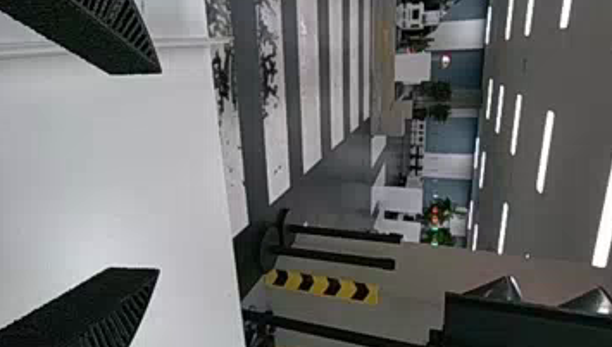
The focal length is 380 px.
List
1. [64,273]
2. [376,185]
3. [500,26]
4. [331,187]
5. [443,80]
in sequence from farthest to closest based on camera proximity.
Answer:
[443,80] > [500,26] > [376,185] > [331,187] > [64,273]

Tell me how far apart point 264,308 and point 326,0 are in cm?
288.7

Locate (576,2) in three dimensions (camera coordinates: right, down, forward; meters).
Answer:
(3.493, -2.211, 4.897)

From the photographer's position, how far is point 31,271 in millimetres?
333

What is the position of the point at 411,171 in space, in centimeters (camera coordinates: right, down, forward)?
(424.3, -7.2, 1531.8)

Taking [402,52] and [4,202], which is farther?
[402,52]

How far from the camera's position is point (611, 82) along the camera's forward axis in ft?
12.39

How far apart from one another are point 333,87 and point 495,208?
7242 millimetres

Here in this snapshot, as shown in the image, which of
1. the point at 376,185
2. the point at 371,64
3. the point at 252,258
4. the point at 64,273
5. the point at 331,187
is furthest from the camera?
the point at 376,185

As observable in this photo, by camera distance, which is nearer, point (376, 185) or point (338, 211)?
point (338, 211)

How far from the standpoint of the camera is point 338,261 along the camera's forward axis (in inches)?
95.82

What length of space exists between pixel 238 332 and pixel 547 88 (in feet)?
21.82

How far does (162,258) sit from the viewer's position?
501 millimetres

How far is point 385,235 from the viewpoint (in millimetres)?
2743

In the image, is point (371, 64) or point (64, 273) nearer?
point (64, 273)

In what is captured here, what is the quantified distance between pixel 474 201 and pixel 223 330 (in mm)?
13999

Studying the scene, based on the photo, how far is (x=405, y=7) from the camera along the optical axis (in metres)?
8.16

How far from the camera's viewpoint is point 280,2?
261.7 centimetres

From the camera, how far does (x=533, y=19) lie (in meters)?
7.02

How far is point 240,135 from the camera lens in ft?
7.25

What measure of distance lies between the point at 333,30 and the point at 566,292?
3064 mm

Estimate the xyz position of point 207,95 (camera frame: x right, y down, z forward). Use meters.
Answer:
(-0.153, -0.121, 0.575)

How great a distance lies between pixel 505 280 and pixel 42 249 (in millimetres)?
1877
